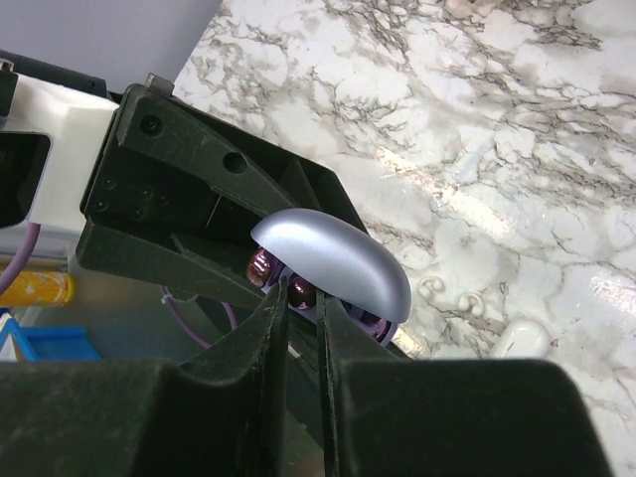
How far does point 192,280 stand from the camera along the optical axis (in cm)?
16.5

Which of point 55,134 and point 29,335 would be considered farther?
point 29,335

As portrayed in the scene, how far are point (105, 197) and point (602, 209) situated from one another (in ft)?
1.380

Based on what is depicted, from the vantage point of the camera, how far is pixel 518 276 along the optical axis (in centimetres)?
39.9

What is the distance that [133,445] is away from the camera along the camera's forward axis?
0.031 m

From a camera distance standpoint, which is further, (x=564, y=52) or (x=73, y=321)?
(x=73, y=321)

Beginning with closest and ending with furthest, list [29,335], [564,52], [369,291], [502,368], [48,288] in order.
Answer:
[502,368]
[369,291]
[564,52]
[29,335]
[48,288]

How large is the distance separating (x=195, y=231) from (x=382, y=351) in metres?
0.127

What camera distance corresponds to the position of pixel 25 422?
3.1 centimetres

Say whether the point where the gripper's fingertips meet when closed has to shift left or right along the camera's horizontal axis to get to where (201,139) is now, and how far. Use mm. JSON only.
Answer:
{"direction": "left", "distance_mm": 39}

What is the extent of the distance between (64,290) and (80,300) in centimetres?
3.4

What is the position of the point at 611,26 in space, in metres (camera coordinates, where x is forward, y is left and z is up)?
(0.392, -0.295, 0.217)

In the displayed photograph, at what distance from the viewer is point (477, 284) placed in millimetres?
415

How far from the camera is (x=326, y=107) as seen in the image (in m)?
0.532

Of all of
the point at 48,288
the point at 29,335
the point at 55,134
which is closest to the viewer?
the point at 55,134

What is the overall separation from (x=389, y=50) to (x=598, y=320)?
39.0 centimetres

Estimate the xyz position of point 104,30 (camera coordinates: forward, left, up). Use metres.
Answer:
(0.594, 0.333, 0.324)

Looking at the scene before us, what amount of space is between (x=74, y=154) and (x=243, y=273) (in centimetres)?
8.4

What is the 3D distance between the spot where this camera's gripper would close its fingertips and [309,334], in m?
0.022

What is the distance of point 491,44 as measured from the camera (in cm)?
44.4

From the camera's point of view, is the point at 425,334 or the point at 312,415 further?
the point at 312,415

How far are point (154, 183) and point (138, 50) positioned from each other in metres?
0.608

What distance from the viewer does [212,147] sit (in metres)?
0.150

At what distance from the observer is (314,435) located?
1.545 feet

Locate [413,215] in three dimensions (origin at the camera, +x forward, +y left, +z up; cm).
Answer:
(45.7, -10.9, 3.0)

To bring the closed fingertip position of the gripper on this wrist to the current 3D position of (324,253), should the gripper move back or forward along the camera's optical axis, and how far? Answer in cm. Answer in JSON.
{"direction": "back", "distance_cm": 2.4}

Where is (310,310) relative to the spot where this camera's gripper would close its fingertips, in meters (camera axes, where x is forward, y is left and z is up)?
(0.002, -0.002, -0.007)
